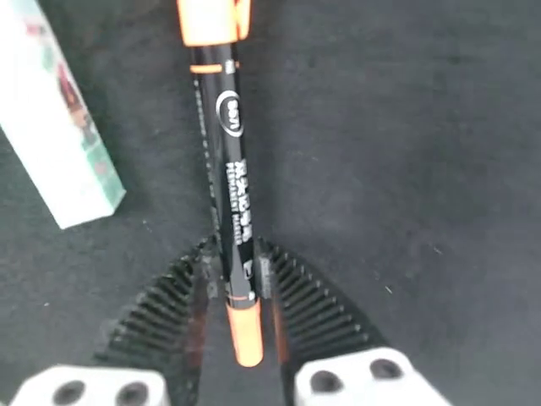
(1) Say how far the spot at pixel (483, 108) is from the spot at pixel (48, 234). [mm] Just the number.
Solution: 150
(2) Say how far the spot at pixel (363, 90) is from the spot at pixel (264, 158). [mm] Just the number.
Solution: 38
(3) Say how far the spot at pixel (288, 101) is from the spot at pixel (301, 238). [mm] Just the number.
Solution: 50
(4) Camera-to-spot at pixel (288, 101) range (mm)? Just the number.
Solution: 120
(5) How far away does the spot at pixel (73, 311) sit from the point where this was shot (mm)? Just the number.
Solution: 140
(6) I'd like the distance from the camera to the spot at pixel (363, 90). [mm] Just the number.
Solution: 121
(7) From the camera, how far is the spot at pixel (483, 108) (mm)? Just the number.
Solution: 128
(8) Give me the depth of the spot at pixel (264, 158). [mm] Just the number.
Solution: 126
